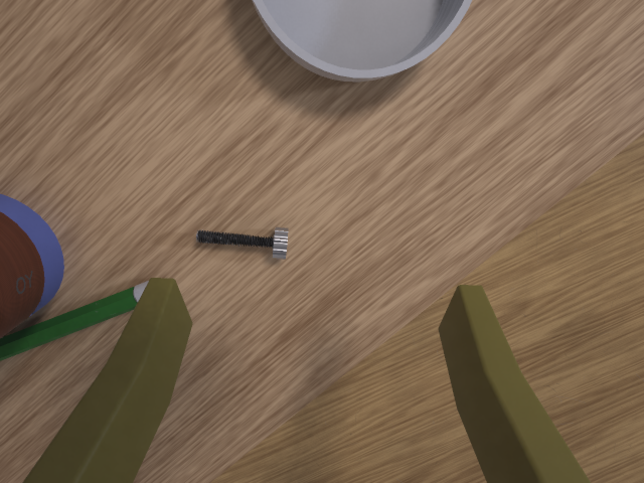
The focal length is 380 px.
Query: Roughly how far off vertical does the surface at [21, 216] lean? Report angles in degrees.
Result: 0°.
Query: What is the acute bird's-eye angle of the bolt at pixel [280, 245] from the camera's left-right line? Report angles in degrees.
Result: 7°.
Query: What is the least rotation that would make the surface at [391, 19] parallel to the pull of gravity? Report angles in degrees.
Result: 90°.
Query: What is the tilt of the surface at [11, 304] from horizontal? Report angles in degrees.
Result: 90°.
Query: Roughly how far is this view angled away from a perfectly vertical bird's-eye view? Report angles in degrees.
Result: 17°.
